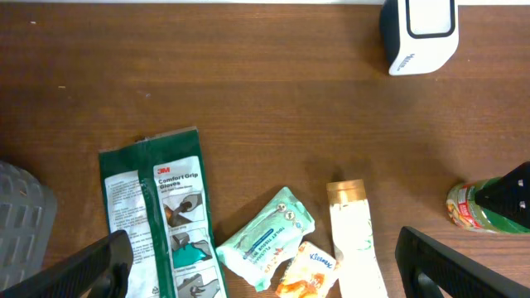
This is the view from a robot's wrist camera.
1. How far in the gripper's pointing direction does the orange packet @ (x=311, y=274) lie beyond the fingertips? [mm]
That'd be 154 mm.
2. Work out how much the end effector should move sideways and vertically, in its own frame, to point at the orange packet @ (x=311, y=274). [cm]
Move 5.6 cm right and 20.6 cm down.
